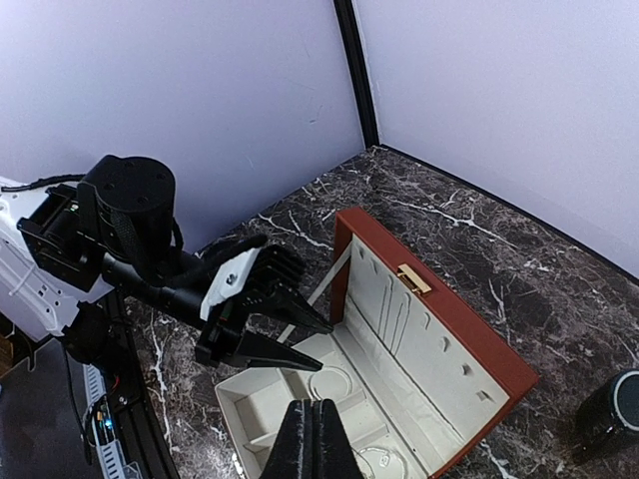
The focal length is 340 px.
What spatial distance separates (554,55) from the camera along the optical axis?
36.1 cm

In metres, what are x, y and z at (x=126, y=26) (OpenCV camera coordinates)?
(-0.325, -0.378, 0.463)

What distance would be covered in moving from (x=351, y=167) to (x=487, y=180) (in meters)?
0.316

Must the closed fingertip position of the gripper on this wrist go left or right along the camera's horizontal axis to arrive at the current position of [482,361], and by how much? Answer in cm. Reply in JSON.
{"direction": "right", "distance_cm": 11.1}

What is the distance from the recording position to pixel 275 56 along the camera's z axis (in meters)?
0.650

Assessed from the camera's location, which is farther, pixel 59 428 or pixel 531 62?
pixel 59 428

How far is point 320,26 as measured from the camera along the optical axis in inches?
26.20

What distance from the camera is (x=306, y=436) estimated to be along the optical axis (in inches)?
2.93

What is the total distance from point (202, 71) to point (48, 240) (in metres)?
0.486

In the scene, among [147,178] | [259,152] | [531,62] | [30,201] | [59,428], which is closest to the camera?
[147,178]

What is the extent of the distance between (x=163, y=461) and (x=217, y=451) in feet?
0.291

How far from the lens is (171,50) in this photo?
0.532 m

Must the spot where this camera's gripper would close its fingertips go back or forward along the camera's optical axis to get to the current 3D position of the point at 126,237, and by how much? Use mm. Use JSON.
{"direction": "forward", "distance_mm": 115}

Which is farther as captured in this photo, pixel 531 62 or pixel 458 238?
pixel 458 238

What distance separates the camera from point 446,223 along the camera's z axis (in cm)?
58.6

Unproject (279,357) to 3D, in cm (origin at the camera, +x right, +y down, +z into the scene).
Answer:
(-2.4, 9.0, 25.3)

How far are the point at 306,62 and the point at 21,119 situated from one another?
595 mm

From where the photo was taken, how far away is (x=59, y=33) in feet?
1.309

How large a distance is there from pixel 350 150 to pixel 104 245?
0.740m

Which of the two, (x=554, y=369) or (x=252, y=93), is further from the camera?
(x=252, y=93)

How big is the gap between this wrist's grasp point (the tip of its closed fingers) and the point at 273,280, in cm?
10.6

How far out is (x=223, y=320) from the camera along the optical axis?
0.780 feet

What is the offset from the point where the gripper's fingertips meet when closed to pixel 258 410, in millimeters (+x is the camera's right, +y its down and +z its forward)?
(-71, 179, 329)

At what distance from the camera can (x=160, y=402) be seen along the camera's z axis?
45.8cm

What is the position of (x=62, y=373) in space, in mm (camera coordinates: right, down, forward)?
(-502, 270, 532)

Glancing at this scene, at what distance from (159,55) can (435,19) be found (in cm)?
50.9

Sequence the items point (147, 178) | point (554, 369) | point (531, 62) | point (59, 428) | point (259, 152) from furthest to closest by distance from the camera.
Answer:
point (259, 152) > point (59, 428) > point (531, 62) > point (554, 369) > point (147, 178)
